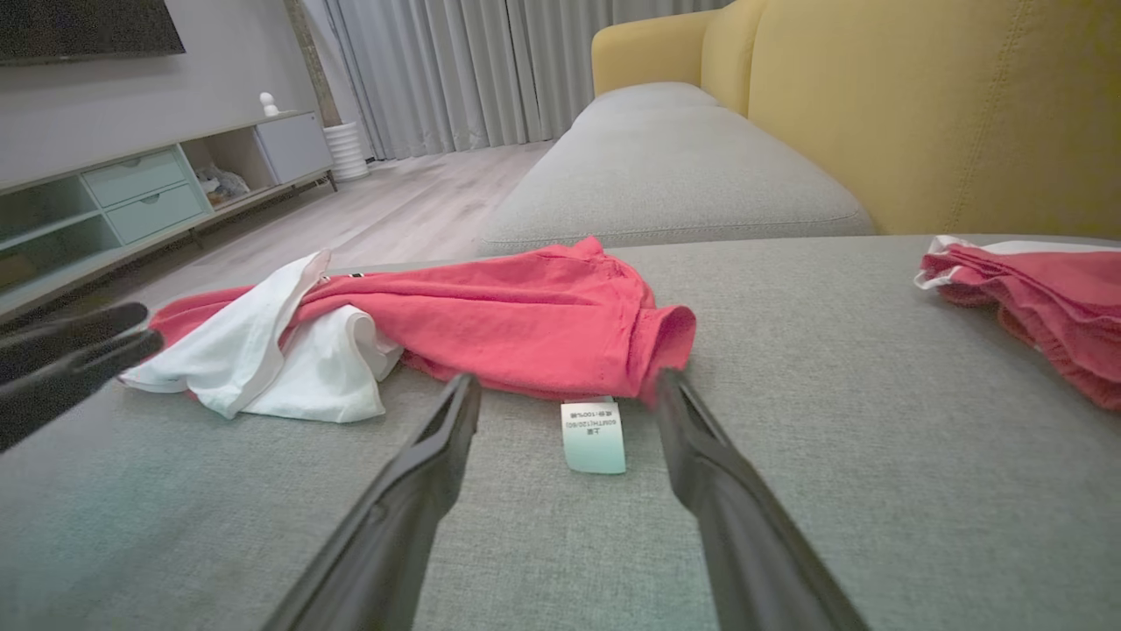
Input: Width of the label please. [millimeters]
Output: 26 millimetres.
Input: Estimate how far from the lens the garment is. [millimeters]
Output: 246 millimetres.
